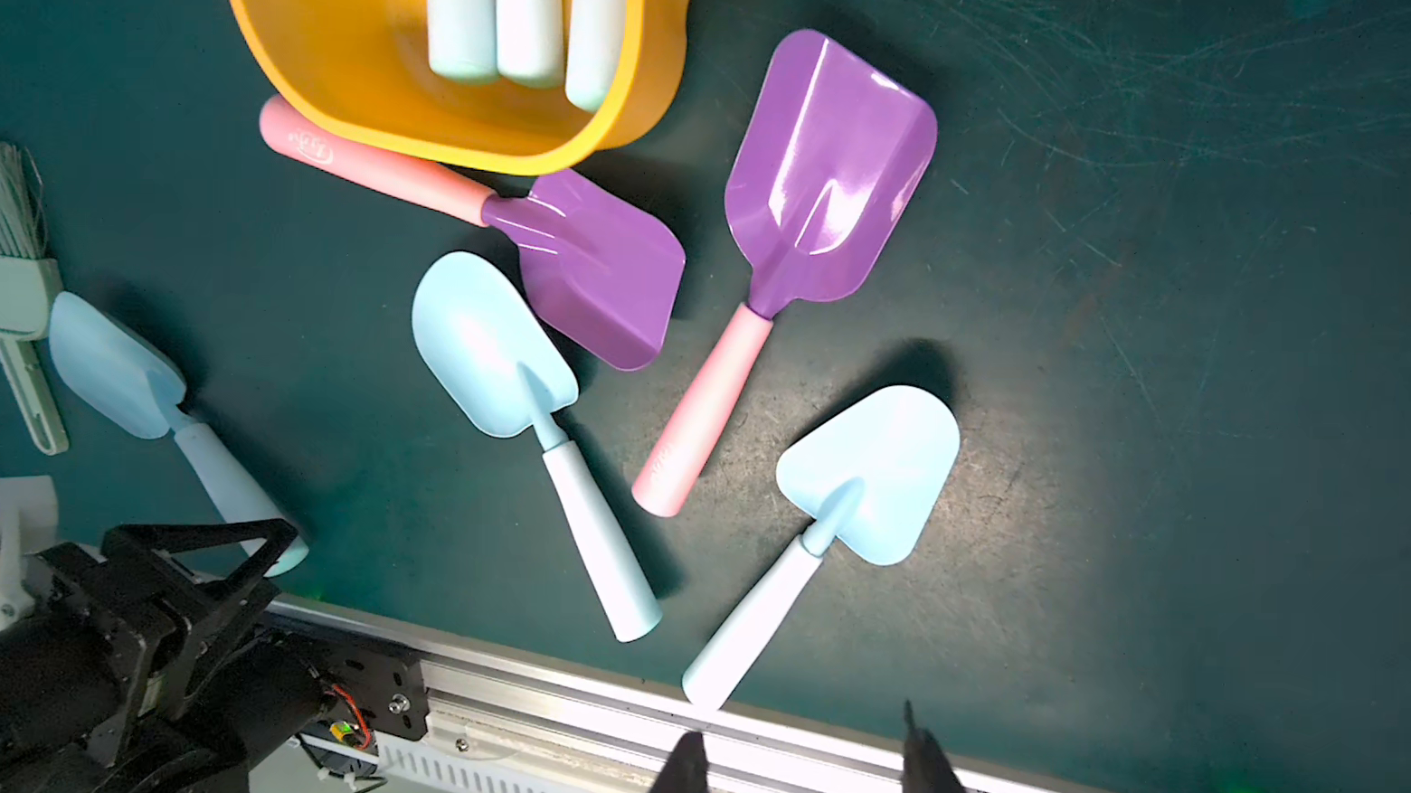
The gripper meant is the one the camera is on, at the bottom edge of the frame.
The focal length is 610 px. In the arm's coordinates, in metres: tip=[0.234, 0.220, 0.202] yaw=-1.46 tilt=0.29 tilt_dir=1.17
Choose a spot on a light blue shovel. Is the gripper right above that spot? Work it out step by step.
Light blue shovel: at (866, 470)
Spot straight below the gripper: (899, 425)
Error right in the picture ≈ -0.014 m
Error up in the picture ≈ -0.023 m
Picture right, in the arm's axes = (cos(yaw), sin(yaw)) = (cos(-1.46), sin(-1.46)) = (0.111, -0.994)
Picture up, in the arm's axes = (-sin(yaw), cos(yaw)) = (0.994, 0.111)
Move = error right × picture right + error up × picture up = -0.014 × (0.111, -0.994) + (-0.023) × (0.994, 0.111) = (-0.024, 0.011) m
New position = tip + move = (0.234, 0.220) + (-0.024, 0.011) = (0.210, 0.231) m
Length of the move = √((-0.024)² + 0.011²) = 0.026 m
Lined up (within 0.02 m)? 0.026 ≥ 0.02, so no
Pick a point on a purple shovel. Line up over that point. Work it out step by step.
Purple shovel: at (601, 259)
Spot straight below the gripper: (899, 425)
Error right in the picture ≈ -0.135 m
Error up in the picture ≈ 0.060 m
Picture right, in the arm's axes = (cos(yaw), sin(yaw)) = (cos(-1.46), sin(-1.46)) = (0.111, -0.994)
Picture up, in the arm's axes = (-sin(yaw), cos(yaw)) = (0.994, 0.111)
Move = error right × picture right + error up × picture up = -0.135 × (0.111, -0.994) + 0.060 × (0.994, 0.111) = (0.045, 0.141) m
New position = tip + move = (0.234, 0.220) + (0.045, 0.141) = (0.279, 0.361) m
Length of the move = √(0.045² + 0.141²) = 0.148 m
Lined up to begin with (within 0.02 m)? 0.148 ≥ 0.02, so no
